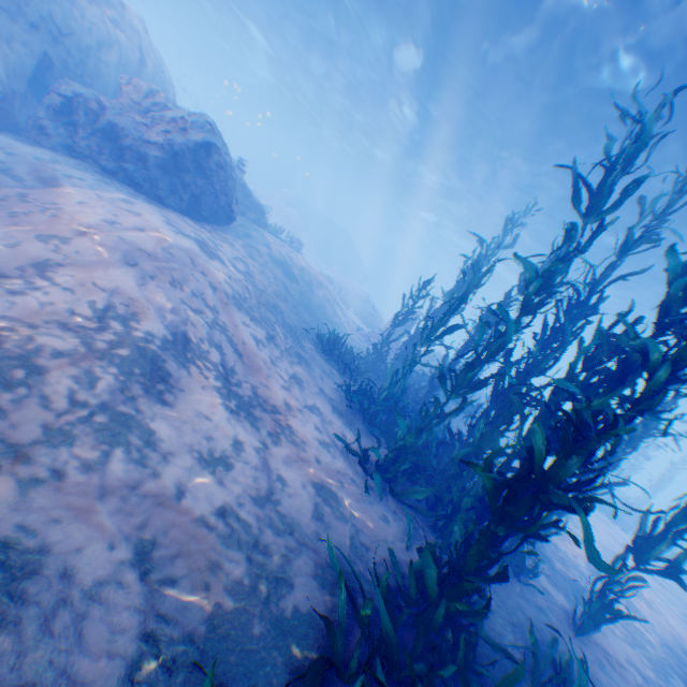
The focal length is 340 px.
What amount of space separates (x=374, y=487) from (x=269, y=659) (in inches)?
125

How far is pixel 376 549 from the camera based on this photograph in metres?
4.25

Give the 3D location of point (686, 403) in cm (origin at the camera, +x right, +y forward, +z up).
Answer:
(3797, 3803, -660)

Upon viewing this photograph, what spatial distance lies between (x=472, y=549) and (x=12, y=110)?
13.9 meters

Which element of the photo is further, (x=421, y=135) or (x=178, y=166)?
(x=421, y=135)

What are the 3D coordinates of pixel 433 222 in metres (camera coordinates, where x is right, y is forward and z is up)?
(10.57, 40.50, 14.24)

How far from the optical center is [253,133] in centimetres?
6731

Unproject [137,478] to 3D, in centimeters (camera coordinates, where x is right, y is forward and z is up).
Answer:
(-181, 302, -118)

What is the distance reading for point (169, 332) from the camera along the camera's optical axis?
476cm

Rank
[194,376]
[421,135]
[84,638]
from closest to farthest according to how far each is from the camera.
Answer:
[84,638] < [194,376] < [421,135]

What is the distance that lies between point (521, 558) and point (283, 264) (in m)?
11.3

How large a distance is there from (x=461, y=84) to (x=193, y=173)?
14.1 m

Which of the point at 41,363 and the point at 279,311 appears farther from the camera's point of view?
the point at 279,311

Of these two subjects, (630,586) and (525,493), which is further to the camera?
(630,586)

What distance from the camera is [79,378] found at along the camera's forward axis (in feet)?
11.1

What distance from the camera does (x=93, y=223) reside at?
5.73 meters

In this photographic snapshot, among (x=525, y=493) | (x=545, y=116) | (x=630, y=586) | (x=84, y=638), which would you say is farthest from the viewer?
(x=545, y=116)

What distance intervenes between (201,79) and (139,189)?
204 feet

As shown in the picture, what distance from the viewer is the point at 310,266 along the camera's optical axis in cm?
1662

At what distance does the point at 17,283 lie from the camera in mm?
4055

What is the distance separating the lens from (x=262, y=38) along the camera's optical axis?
26.4 meters

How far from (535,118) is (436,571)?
18.7 metres

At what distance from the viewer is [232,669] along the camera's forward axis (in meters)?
2.30
